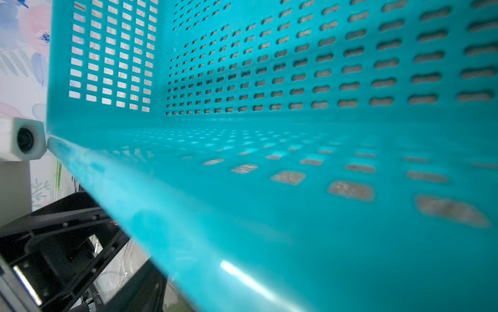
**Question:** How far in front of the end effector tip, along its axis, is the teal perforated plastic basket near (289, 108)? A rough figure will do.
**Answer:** About 3 in

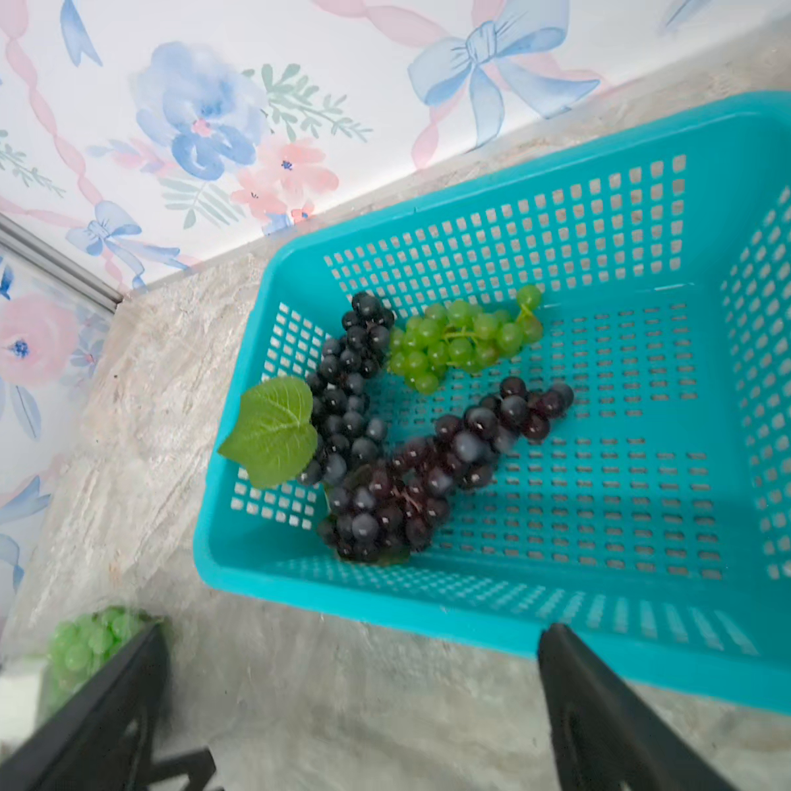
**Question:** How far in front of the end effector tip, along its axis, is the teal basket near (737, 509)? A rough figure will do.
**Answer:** About 5 in

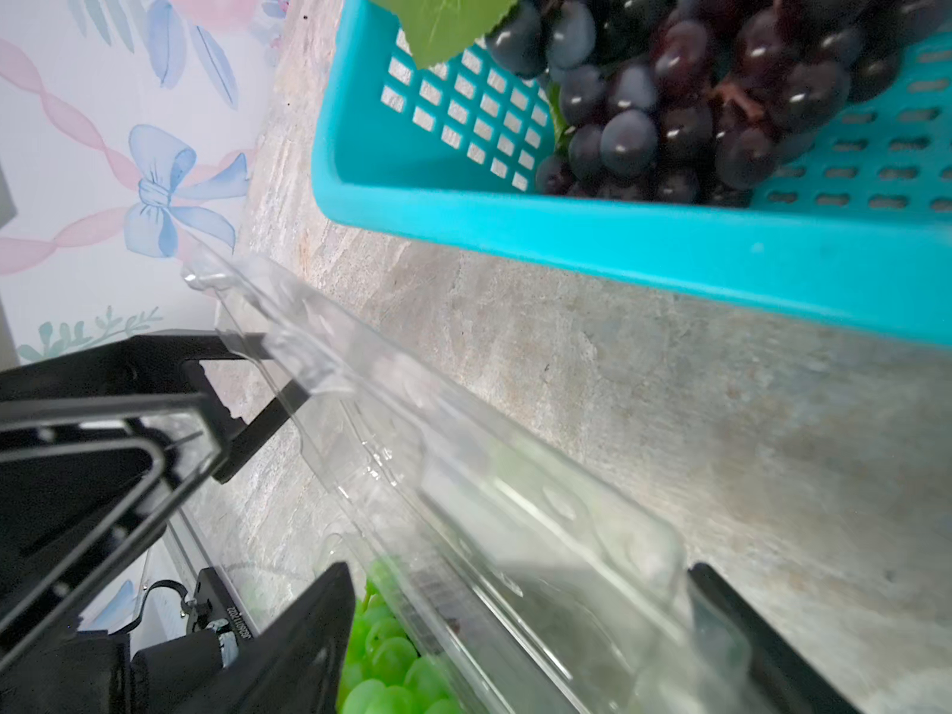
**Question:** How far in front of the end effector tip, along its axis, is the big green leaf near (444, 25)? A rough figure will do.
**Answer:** About 3 in

